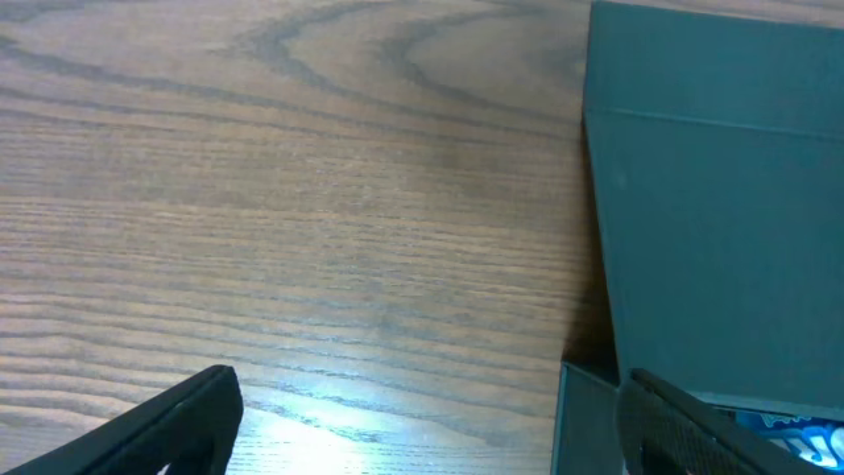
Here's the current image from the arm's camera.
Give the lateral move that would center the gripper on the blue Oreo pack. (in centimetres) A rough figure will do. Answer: right 20
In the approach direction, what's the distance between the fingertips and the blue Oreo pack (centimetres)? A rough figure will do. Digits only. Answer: 9
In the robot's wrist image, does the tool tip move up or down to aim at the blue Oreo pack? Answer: down
